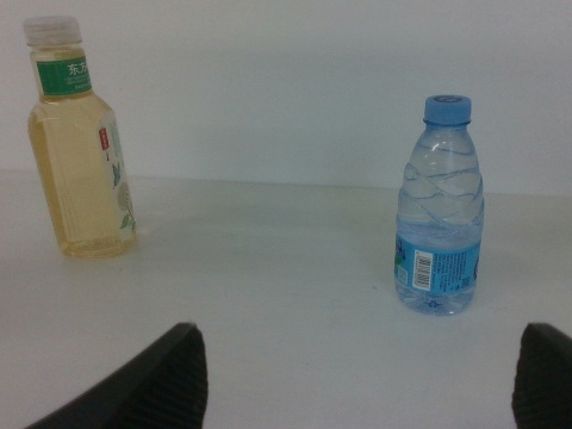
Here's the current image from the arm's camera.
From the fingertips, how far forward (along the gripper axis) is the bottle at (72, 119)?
34 cm.
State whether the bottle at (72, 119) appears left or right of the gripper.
Left.
